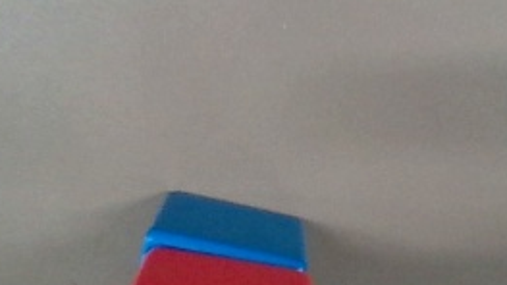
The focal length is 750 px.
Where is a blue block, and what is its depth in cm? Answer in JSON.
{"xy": [191, 222], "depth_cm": 24.1}
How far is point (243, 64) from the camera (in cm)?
25.9
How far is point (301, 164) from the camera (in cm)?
26.5
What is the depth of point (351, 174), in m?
0.27
